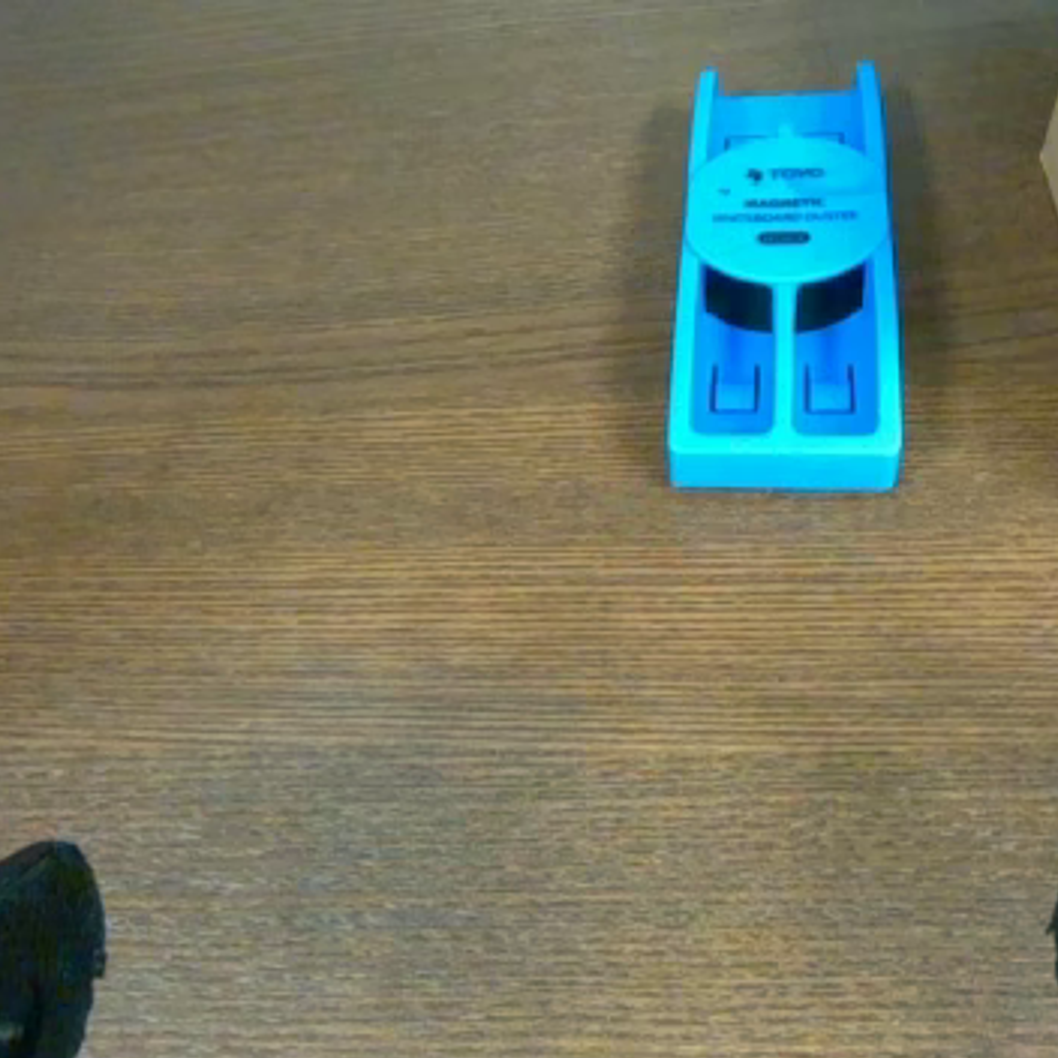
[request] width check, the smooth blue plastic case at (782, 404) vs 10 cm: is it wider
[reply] No
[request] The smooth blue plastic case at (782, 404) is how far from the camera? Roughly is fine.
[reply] Approximately 22 cm
